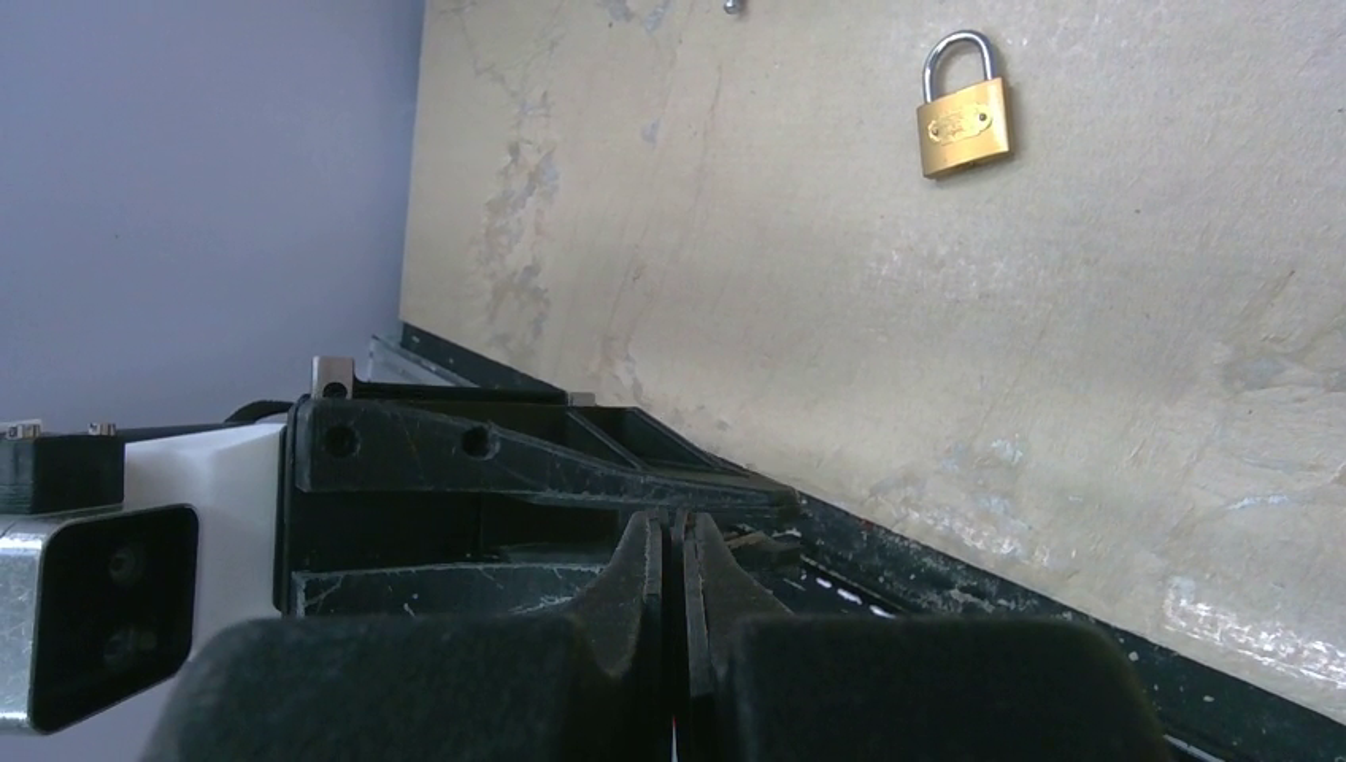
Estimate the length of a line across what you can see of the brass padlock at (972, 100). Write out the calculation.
Actual size ≈ 3.4 cm
Edges: (920, 107), (1005, 97)
Apparent size = √((1005 − 920)² + (107 − 97)²) = 86 px
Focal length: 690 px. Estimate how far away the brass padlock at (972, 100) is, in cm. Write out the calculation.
Depth = focal length × actual size ÷ apparent size = 690 × 3.4 ÷ 86 = 27.3 cm
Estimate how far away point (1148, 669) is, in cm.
25.4
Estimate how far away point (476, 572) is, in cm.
17.2
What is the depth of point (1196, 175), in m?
0.239
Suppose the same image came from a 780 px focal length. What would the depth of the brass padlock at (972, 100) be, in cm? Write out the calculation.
Depth = focal length × actual size ÷ apparent size = 780 × 3.4 ÷ 86 = 30.8 cm
